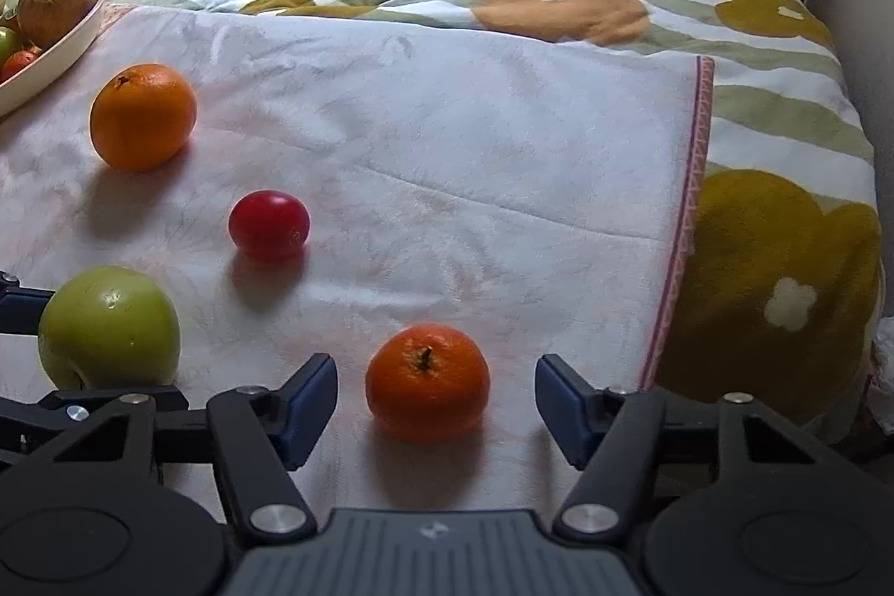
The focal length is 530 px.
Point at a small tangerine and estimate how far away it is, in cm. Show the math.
Pixel: (427, 380)
Endpoints: (365, 383), (490, 383)
Size in the image = 490 - 365 = 125 px
Actual size ≈ 4.0 cm
Depth = focal length * actual size / size in the image = 530 * 4.0 / 125 = 17.0 cm
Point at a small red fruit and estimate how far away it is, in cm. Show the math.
Pixel: (268, 224)
Endpoints: (269, 190), (269, 265)
Size in the image = 265 - 190 = 75 px
Actual size ≈ 3.0 cm
Depth = focal length * actual size / size in the image = 530 * 3.0 / 75 = 21.2 cm
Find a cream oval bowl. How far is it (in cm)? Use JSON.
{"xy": [41, 66], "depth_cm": 29.3}
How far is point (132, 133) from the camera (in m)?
0.231
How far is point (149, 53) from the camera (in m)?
0.330
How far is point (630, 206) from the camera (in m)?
0.219
